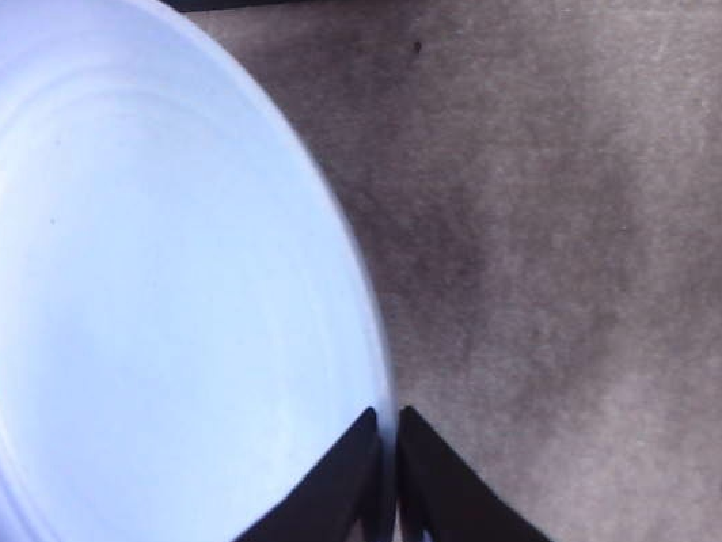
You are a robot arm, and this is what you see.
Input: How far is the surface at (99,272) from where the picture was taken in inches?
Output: Around 7 inches
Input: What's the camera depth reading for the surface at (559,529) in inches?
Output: Around 7 inches
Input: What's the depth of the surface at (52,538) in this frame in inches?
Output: Around 8 inches
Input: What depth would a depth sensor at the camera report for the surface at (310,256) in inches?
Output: Around 5 inches
